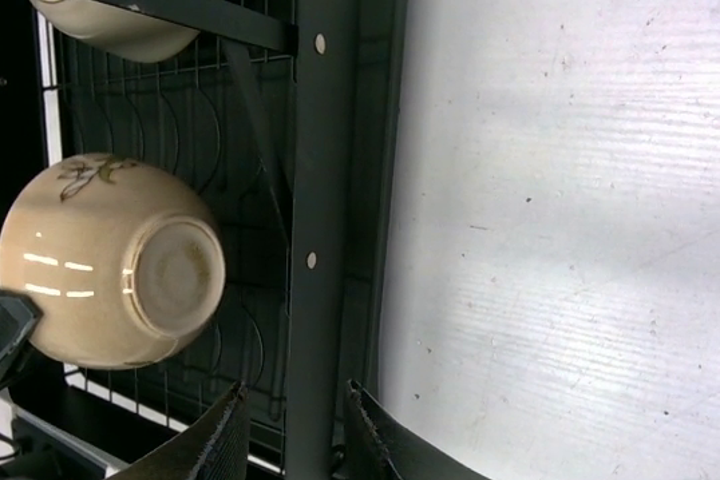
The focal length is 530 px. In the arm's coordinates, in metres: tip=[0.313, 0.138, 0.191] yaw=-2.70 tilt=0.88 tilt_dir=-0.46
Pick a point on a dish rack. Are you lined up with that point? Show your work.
Dish rack: at (299, 214)
Spot straight below the gripper: (497, 291)
Error right in the picture: about -0.059 m
Error up in the picture: about 0.042 m
Picture right, in the arm's axes = (cos(yaw), sin(yaw)) = (cos(-2.70), sin(-2.70)) = (-0.904, -0.427)
Picture up, in the arm's axes = (-sin(yaw), cos(yaw)) = (0.427, -0.904)
Move = error right * picture right + error up * picture up = -0.059 * (-0.904, -0.427) + 0.042 * (0.427, -0.904) = (0.071, -0.013) m
New position = tip + move = (0.313, 0.138) + (0.071, -0.013) = (0.384, 0.125) m
Length of the move = sqrt(0.071^2 + (-0.013)^2) = 0.072 m
Lined up (within 0.02 m)? 0.072 >= 0.02, so no
